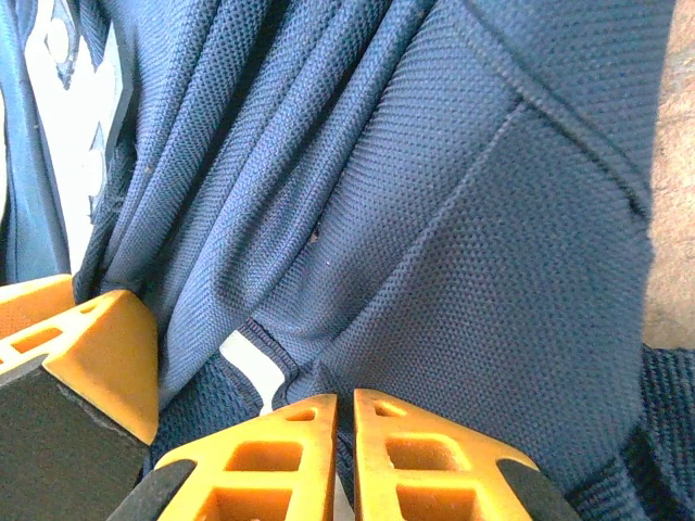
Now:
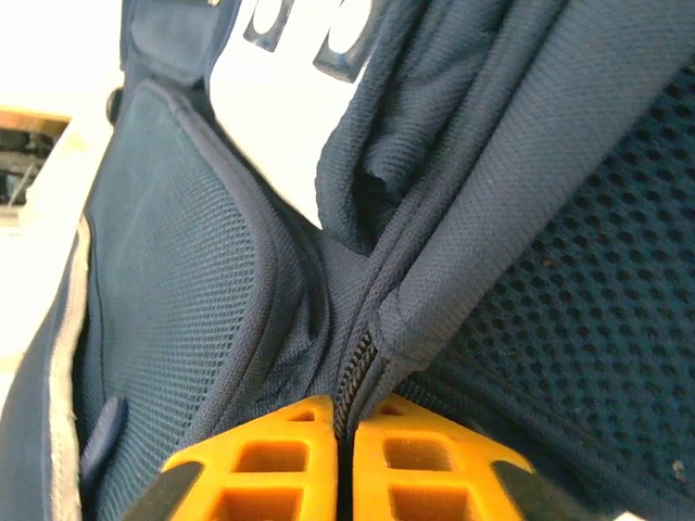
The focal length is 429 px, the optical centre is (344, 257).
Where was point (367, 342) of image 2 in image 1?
moved
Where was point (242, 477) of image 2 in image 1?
on the gripper
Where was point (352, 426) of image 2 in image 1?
on the gripper
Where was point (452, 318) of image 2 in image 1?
moved
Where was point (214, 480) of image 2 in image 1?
on the gripper
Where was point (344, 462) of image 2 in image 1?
on the gripper
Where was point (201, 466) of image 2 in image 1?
on the gripper
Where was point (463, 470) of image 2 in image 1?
on the gripper
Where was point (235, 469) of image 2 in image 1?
on the gripper
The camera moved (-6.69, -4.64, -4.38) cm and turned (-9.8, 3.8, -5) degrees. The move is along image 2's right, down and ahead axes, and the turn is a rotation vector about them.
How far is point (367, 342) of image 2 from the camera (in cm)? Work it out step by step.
In image 1: it moved, so can't triangulate
Estimated depth: about 7.6 cm
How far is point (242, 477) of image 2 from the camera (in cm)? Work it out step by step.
In image 1: it moves with the camera, so can't triangulate
Estimated depth: about 6.0 cm
